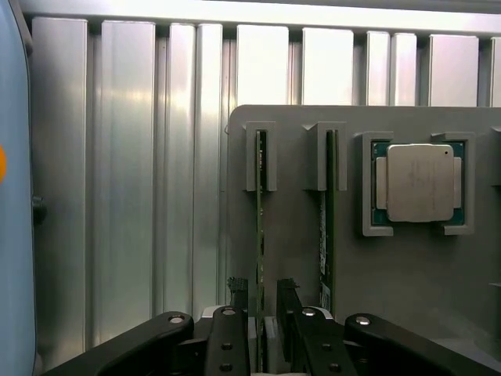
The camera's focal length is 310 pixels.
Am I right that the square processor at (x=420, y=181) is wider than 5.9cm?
no

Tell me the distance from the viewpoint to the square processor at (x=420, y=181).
roughly 16.8cm

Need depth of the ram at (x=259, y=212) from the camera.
roughly 15.8cm

